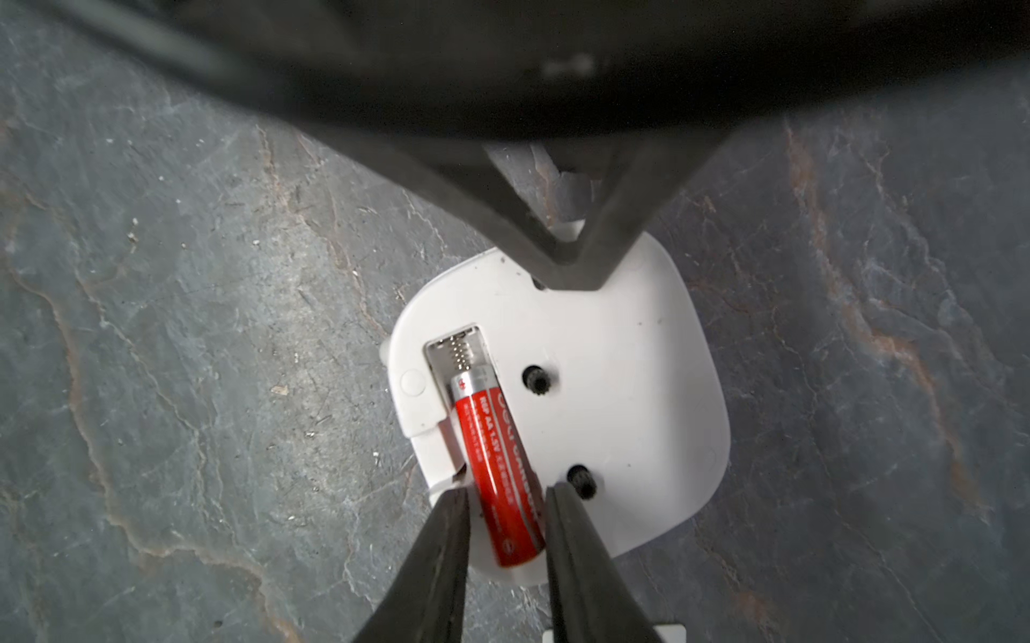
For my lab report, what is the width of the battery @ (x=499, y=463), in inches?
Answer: It's about 0.6 in across.
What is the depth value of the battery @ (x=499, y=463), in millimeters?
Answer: 100 mm.
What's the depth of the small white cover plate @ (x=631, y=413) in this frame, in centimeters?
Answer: Around 10.9 cm.
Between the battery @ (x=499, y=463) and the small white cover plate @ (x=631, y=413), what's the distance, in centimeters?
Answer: Straight line: 4.2 cm.
